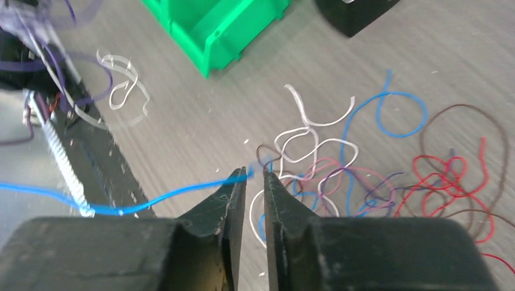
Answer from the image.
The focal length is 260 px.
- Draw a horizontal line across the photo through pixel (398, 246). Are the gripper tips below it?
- No.
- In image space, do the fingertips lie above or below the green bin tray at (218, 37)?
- Below.
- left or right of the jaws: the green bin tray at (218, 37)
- Left.
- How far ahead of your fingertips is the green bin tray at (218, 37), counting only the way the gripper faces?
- 9.5 inches.
